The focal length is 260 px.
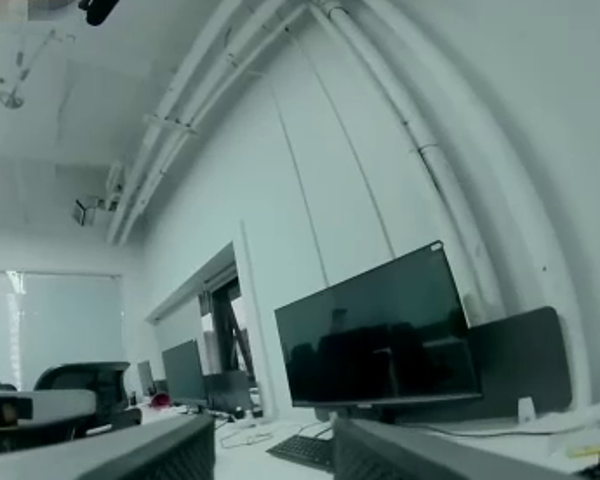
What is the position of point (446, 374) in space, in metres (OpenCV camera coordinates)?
(0.337, 0.290, 0.506)

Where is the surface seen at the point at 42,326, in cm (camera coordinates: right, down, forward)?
(-275.6, 79.4, 198.6)

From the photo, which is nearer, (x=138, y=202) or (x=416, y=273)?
(x=416, y=273)

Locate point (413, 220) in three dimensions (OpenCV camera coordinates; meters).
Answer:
(0.386, -0.076, 0.886)

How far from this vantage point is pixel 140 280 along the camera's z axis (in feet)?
9.87

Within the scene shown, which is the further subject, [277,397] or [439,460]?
[277,397]

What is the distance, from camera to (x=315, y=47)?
137.2 centimetres

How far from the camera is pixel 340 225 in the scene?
1094mm

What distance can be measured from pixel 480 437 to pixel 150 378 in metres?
2.59

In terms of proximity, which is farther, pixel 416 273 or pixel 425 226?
pixel 425 226

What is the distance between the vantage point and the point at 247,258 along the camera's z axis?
1477mm

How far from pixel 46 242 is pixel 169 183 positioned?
171.7 cm

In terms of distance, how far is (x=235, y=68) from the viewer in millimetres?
1640

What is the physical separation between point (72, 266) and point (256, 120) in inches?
107.76

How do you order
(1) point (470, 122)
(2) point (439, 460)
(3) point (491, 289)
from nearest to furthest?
(2) point (439, 460) < (3) point (491, 289) < (1) point (470, 122)

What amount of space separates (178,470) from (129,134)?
11.204 ft

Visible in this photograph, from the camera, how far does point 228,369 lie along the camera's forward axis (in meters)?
1.90

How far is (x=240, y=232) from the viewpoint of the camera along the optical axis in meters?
1.54

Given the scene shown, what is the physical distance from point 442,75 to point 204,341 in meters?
2.31

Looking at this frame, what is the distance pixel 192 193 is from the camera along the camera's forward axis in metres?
2.19

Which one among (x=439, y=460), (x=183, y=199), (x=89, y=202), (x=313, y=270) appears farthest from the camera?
(x=89, y=202)

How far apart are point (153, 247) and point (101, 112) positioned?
1.60 meters

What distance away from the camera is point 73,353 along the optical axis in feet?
6.90
